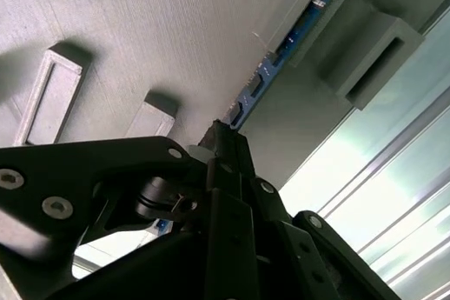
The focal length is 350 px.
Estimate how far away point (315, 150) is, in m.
0.185
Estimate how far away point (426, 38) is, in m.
0.156
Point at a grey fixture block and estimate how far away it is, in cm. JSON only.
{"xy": [387, 41], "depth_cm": 13.0}
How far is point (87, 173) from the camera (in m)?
0.087
